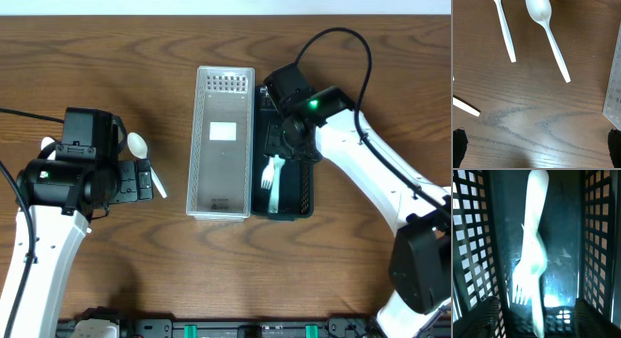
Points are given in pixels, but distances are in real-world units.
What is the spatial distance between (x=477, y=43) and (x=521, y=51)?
7.6cm

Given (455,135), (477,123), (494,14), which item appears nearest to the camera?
(455,135)

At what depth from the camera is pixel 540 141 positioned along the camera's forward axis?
28.0cm

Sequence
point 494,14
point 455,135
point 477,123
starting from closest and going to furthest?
1. point 455,135
2. point 494,14
3. point 477,123

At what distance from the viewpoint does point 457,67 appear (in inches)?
10.33

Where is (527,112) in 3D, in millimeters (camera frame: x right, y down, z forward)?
(-18, 52, 273)

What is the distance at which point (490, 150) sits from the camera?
0.921ft

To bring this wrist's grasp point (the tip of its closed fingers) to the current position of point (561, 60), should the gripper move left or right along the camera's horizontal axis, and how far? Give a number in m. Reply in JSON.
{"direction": "right", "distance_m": 0.044}

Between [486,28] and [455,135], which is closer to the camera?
[455,135]

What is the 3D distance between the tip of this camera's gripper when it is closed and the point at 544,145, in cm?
20.3

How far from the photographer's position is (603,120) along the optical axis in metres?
0.277

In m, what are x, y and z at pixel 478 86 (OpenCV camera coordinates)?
(-0.104, 0.004, 0.267)

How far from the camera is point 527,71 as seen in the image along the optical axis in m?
0.265

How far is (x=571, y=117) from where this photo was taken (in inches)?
10.85

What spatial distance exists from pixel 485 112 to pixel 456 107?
53 mm

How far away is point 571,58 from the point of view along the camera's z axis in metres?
0.264

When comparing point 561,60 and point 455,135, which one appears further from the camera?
point 561,60

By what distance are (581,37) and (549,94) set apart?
114mm

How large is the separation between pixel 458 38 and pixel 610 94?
0.275m

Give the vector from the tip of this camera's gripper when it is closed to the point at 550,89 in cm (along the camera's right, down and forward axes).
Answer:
(2.5, -2.4, 17.4)

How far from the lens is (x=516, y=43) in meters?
0.260

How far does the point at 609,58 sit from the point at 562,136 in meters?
0.165

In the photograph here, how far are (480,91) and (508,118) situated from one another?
70mm

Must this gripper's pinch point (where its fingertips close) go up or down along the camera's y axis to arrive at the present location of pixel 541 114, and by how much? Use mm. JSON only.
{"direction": "down", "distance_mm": 21}

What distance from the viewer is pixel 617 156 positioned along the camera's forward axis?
0.085m

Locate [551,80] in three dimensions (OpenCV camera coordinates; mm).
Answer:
(26, -6, 267)
